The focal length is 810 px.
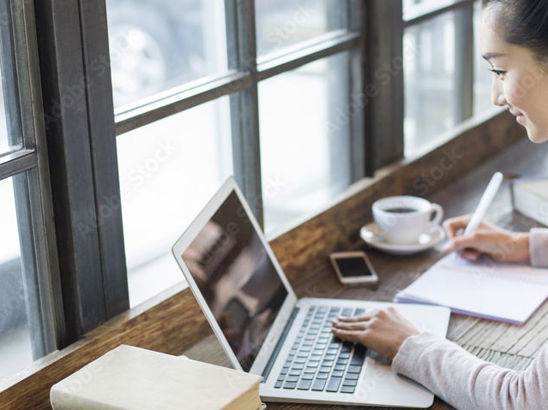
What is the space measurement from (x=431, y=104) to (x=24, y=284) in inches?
55.2

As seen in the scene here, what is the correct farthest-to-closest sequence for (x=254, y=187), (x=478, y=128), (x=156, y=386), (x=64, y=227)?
(x=478, y=128) > (x=254, y=187) > (x=64, y=227) > (x=156, y=386)

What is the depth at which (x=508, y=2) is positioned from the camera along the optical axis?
1.15 meters

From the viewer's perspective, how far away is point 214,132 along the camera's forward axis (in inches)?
59.0

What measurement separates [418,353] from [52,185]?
0.57 m

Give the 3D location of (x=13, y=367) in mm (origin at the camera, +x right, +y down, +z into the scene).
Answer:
(-362, 227, 1144)

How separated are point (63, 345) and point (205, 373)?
30 cm

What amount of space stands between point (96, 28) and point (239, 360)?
512mm

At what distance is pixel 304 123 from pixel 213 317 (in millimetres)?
674

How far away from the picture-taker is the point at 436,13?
80.5 inches

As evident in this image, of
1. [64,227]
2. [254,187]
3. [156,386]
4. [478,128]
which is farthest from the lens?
[478,128]

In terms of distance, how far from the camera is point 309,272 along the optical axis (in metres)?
1.62

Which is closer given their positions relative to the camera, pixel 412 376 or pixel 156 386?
pixel 156 386

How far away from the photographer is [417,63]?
6.89ft

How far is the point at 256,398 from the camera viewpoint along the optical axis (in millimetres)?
963

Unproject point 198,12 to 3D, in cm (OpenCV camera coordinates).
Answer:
(-14, -37, 156)

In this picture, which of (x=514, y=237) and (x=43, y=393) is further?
(x=514, y=237)

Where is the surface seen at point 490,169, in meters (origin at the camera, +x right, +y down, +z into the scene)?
(0.59, -0.10, 2.19)

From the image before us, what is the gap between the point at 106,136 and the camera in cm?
118

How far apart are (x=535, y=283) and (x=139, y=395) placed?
2.79 ft

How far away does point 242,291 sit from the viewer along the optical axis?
127 cm

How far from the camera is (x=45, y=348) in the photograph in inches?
46.4

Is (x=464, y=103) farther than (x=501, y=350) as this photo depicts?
Yes
